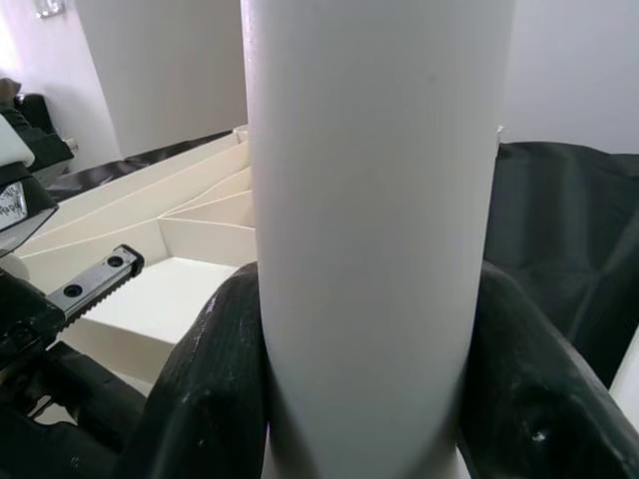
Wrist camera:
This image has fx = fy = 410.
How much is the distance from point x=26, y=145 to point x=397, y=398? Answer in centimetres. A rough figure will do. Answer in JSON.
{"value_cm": 11}
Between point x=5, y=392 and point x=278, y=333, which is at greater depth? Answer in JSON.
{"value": "point x=5, y=392"}
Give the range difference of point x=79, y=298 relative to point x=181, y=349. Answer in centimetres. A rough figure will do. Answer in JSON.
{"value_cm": 9}
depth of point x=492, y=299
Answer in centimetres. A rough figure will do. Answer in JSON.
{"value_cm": 6}
